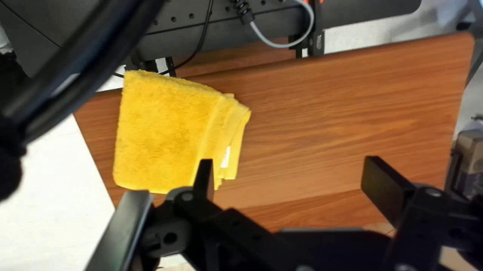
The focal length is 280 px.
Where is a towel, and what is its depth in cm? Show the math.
Position in the image: (183, 121)
Edges: (117, 126), (240, 146)
Apparent size = sqrt((240 - 117)^2 + (146 - 126)^2) = 125 px
Physical size ≈ 17.4 cm
Depth = focal length * physical size / apparent size = 280 * 17.4 / 125 = 39.0 cm
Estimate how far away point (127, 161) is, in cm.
39.6
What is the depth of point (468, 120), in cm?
123.4
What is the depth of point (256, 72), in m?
0.40
